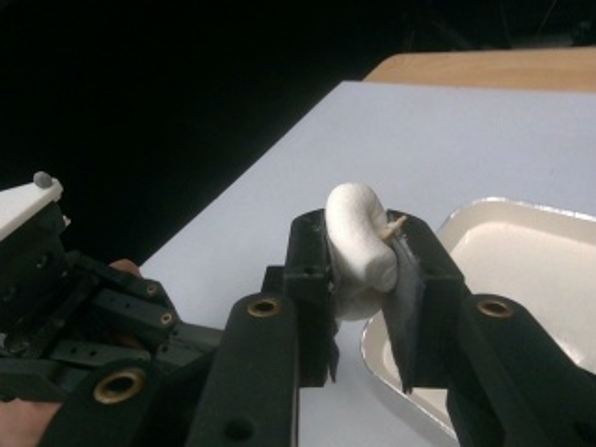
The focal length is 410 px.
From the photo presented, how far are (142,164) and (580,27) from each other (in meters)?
1.418

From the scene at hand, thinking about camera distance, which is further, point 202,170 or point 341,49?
point 341,49

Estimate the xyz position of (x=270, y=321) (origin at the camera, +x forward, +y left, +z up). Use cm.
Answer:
(6.7, 0.4, -1.6)

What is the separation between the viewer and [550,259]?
0.244 meters

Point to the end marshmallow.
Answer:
(356, 246)

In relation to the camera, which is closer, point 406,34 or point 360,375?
point 360,375

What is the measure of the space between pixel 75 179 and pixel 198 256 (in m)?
0.578

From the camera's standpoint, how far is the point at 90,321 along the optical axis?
7.81 inches

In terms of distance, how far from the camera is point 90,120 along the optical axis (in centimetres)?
87.4

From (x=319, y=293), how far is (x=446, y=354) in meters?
0.027

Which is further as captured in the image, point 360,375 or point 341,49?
point 341,49

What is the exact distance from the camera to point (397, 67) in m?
0.578

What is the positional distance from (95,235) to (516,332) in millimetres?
1003

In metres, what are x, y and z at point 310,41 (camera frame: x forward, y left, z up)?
(1.094, -0.034, 0.493)

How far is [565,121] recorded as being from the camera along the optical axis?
31.6cm

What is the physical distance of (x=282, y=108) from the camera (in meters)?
1.098

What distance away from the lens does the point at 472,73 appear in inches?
18.53

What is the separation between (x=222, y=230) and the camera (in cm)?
47.5
